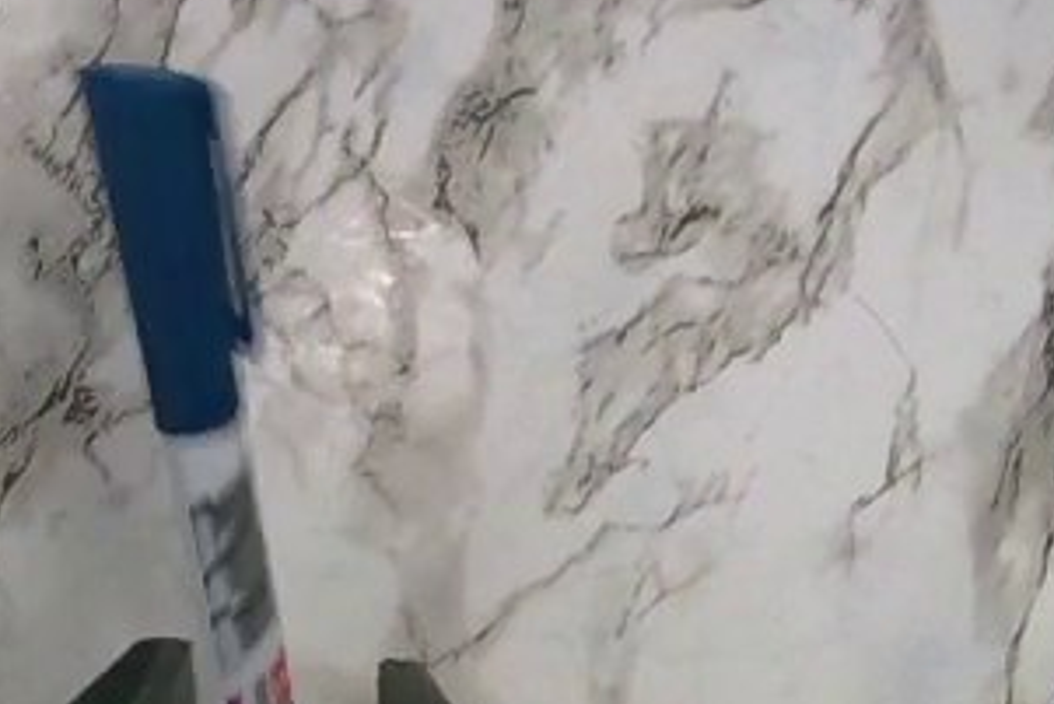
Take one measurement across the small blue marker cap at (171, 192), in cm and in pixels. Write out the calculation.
True size ≈ 4.9 cm
Endpoints: (145, 66), (220, 426)
Apparent size = √((220 - 145)² + (426 - 66)²) = 368 px
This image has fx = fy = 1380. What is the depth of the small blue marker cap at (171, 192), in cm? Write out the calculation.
Distance = focal length · true size / apparent size = 1380 · 4.9 / 368 = 18.4 cm
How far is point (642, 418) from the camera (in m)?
0.22
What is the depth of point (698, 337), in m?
0.23
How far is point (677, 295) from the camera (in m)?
0.22
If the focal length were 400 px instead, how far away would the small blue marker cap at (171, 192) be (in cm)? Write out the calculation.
Distance = focal length · true size / apparent size = 400 · 4.9 / 368 = 5.3 cm
